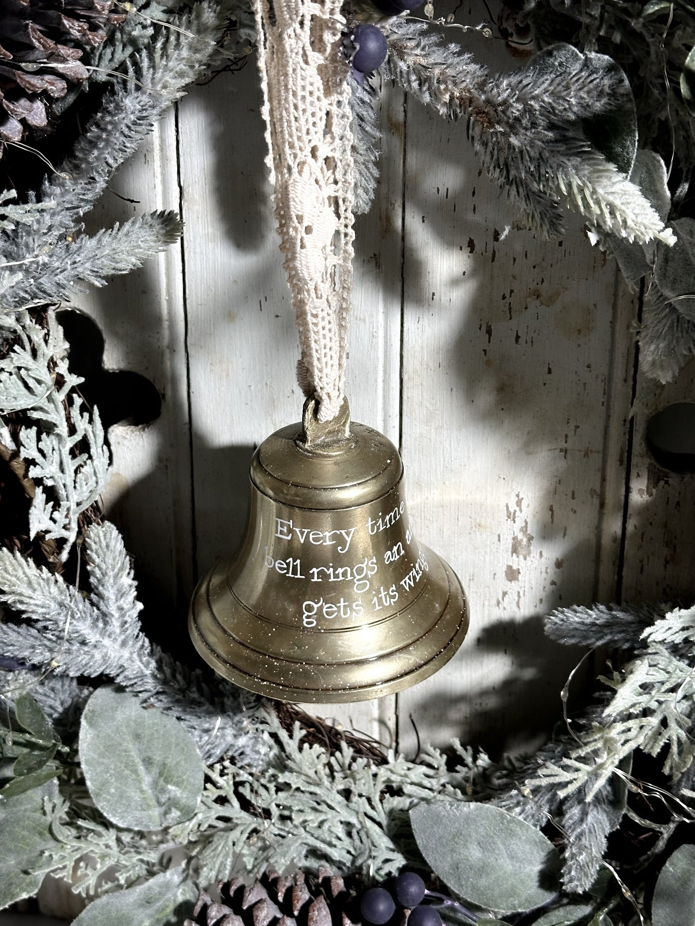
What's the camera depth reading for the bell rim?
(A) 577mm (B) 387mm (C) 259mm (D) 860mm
(B) 387mm

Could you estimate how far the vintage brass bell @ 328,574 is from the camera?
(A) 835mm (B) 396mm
(B) 396mm

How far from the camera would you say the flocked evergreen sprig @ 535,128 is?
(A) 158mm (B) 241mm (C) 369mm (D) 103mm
(C) 369mm

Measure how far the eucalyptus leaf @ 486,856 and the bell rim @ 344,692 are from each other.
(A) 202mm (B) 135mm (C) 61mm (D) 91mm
(D) 91mm

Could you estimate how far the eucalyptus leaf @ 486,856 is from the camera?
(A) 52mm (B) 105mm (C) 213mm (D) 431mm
(D) 431mm

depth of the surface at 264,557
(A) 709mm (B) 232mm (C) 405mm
(C) 405mm

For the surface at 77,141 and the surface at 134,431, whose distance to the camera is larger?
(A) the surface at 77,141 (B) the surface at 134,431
(B) the surface at 134,431

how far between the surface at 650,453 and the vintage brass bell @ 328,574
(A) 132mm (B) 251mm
(A) 132mm

